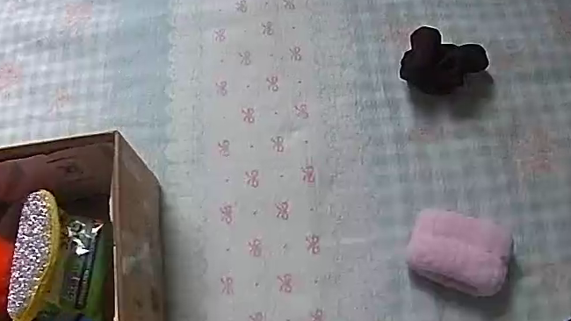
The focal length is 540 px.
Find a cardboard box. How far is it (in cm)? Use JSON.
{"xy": [140, 234], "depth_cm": 38.0}
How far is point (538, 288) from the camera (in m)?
0.396
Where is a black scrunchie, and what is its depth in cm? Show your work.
Pixel: (444, 60)
Opposite edges: (405, 52), (468, 76)
Size in the image = √((468 − 405)² + (76 − 52)²) = 67 px
Real size ≈ 5.7 cm
Depth = focal length × real size / size in the image = 540 × 5.7 / 67 = 45.9 cm
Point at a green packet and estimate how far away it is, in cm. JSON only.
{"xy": [83, 278], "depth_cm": 38.8}
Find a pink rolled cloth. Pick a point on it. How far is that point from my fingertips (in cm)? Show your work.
Where the fingertips would meet: pixel (328, 313), depth ≈ 12.9 cm
Pink rolled cloth: pixel (458, 252), depth ≈ 38.3 cm
Forward = object depth − fingertip depth = 38.3 − 12.9 = 25.4 cm
Right of the fingertips ≈ 9.7 cm
Down from the fingertips ≈ 2.7 cm
Straight-line distance = √(forward² + right² + down²) = √(25.4² + 9.7² + 2.7²) = 27.3 cm
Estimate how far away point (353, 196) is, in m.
0.443
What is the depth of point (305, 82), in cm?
48.6
